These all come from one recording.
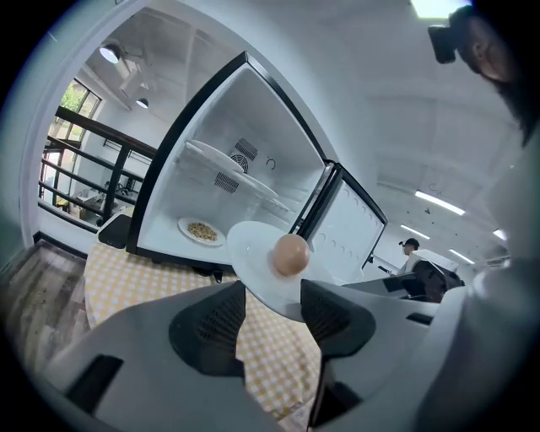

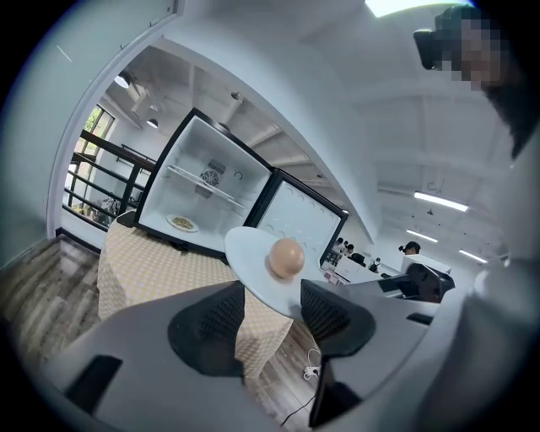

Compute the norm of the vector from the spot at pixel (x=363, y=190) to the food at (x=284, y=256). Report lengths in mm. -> Approximately 3602 mm.
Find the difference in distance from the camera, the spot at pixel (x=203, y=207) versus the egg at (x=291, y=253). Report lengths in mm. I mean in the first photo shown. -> Approximately 296 mm.
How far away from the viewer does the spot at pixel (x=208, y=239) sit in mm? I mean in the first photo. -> Approximately 350 mm.
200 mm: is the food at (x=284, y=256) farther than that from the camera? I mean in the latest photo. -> Nope.
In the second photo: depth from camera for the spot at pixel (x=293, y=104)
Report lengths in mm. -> Approximately 1299 mm.
